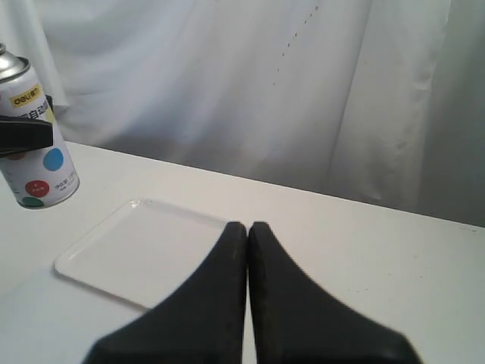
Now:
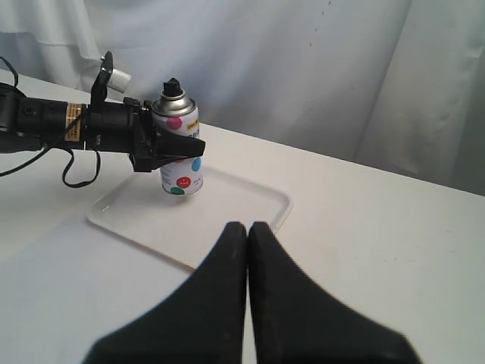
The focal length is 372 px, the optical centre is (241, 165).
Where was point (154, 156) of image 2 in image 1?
moved
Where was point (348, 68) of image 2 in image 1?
[310, 104]
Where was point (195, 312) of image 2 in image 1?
on the gripper
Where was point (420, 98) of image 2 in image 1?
[378, 129]
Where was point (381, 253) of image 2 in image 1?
[352, 283]
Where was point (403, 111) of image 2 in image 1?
[364, 142]
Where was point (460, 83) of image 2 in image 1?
[413, 114]
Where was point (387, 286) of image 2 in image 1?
hidden
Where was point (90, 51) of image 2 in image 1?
[57, 98]
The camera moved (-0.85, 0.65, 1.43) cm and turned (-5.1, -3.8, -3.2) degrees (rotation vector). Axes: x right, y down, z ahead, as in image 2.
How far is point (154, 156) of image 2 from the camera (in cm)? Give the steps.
In image 1: it moved, so can't triangulate
Depth by eye ≈ 44.7 cm
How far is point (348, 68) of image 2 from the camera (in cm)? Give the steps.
In image 1: (310, 104)
Lens distortion: small
Without the rotation = (310, 104) rotated by (5.1, 3.8, 3.2) degrees = (342, 73)
Shift in x = 342 − 348 = -6 px, too small to triangulate
Depth by eye ≈ 78.8 cm
